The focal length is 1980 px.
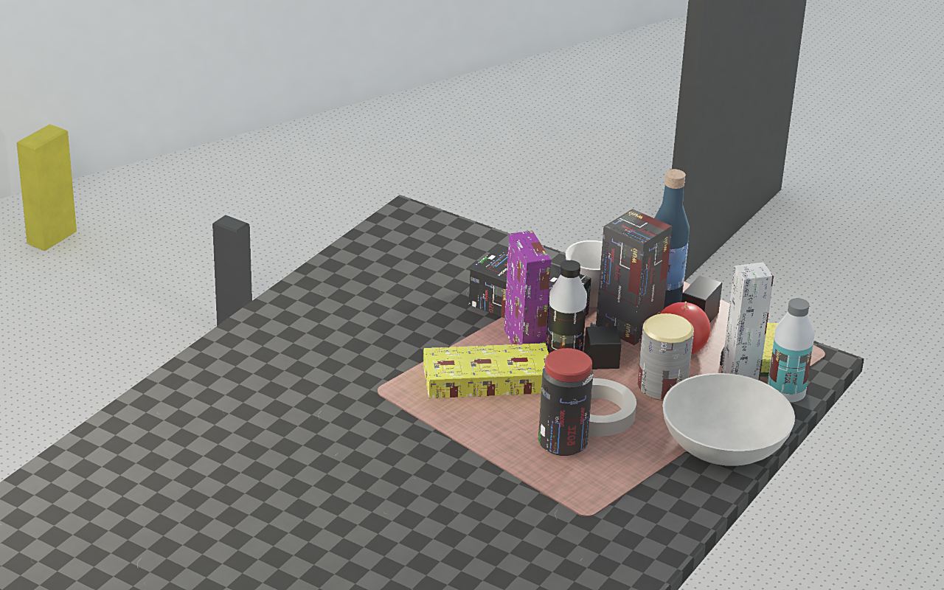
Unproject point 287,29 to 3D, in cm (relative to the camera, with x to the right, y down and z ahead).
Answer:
(-49.2, -71.0, 530.0)

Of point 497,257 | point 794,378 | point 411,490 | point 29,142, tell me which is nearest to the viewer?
point 411,490

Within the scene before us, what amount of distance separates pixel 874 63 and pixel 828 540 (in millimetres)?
2255

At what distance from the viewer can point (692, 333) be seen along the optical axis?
288.3 centimetres

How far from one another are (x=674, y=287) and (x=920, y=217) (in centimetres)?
219.0

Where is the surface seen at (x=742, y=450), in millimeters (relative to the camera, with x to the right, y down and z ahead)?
(371, 214, 2725)

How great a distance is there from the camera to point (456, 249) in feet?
10.717

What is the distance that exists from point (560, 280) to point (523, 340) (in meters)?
0.115

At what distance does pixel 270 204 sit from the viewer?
5.065 metres

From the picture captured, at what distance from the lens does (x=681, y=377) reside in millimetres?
2905

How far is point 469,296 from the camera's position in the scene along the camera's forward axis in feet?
10.215

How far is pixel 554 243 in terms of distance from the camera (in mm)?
4951

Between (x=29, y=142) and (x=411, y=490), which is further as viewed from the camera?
(x=29, y=142)

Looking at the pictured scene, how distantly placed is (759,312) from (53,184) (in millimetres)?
2394

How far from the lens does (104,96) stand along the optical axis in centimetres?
507.8

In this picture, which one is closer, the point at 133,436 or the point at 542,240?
the point at 133,436

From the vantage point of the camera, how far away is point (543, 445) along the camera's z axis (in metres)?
2.804
